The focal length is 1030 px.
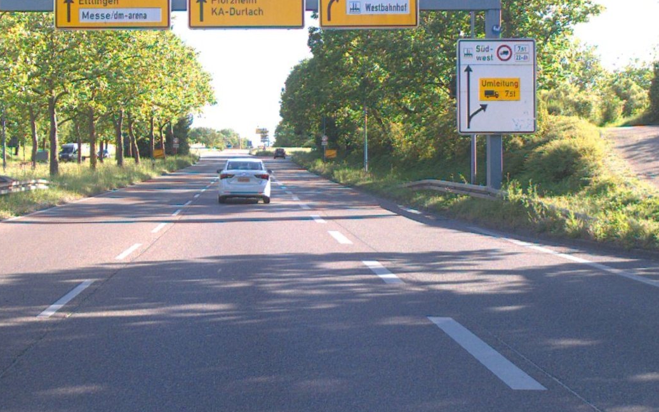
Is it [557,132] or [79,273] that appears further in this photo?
[557,132]

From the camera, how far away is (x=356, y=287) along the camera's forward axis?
42.2 feet

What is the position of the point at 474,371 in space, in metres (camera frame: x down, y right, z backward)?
(1.18, 1.08, -7.86)

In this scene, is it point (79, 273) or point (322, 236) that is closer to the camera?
point (79, 273)

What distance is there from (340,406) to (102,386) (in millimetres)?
1643

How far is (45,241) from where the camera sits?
18874 mm

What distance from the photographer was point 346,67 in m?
59.9

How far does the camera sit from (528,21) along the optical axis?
39317mm

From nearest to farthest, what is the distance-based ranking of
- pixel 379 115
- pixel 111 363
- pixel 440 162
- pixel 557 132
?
pixel 111 363
pixel 557 132
pixel 440 162
pixel 379 115

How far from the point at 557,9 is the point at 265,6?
11.0m

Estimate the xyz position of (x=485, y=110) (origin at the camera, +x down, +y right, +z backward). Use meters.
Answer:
(-2.75, 4.71, -31.19)

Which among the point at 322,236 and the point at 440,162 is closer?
the point at 322,236

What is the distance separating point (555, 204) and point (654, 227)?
12.9ft

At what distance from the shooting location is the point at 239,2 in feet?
99.2

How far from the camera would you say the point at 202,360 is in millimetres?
8006

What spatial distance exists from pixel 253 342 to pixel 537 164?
71.5ft

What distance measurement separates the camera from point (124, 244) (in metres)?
18.5

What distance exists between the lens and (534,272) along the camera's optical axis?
49.3 feet

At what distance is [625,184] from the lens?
2330 centimetres

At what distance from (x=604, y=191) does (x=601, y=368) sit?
51.0 feet

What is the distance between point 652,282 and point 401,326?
17.9 feet

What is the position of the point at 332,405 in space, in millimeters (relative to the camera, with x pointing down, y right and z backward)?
(1211, 15, -6608)

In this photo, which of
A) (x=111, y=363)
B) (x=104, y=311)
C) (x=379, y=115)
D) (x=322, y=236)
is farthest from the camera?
(x=379, y=115)
